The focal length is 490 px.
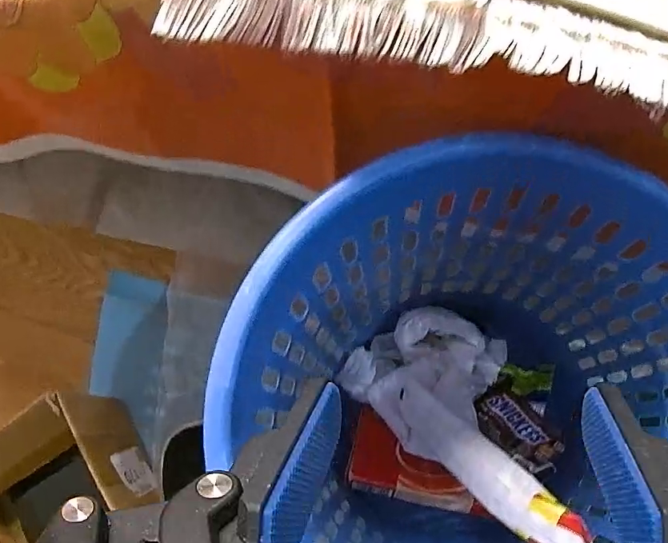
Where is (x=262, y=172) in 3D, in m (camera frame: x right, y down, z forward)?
(-0.050, -0.066, 0.329)

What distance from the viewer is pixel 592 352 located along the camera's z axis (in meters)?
0.317

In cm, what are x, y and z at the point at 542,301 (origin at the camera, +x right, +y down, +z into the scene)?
(14.9, 2.2, 33.3)

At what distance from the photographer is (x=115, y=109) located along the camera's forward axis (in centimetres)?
28.4

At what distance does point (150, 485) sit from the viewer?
0.385 m

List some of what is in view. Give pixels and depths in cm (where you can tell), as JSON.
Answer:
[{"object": "cardboard box", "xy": [41, 472]}, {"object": "orange sheet", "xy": [57, 96], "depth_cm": 28.1}, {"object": "red packet", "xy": [393, 464], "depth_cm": 36.0}, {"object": "crumpled white wrapper", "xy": [449, 408], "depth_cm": 34.6}]

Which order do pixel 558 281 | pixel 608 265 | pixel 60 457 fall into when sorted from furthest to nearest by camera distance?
pixel 60 457, pixel 558 281, pixel 608 265

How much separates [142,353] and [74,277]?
12.6 cm

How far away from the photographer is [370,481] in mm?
353

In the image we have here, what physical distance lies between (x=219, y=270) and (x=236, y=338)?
11.62 inches

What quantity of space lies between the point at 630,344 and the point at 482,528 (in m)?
0.193

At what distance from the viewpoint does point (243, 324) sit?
0.601 ft

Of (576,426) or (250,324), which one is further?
(576,426)

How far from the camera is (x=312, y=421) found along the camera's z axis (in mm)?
102

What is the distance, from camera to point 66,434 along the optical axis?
365 millimetres

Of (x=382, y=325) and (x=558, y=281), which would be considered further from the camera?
(x=382, y=325)

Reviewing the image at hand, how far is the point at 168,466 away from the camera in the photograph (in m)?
0.395

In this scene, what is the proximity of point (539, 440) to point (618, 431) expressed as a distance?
11.77 inches
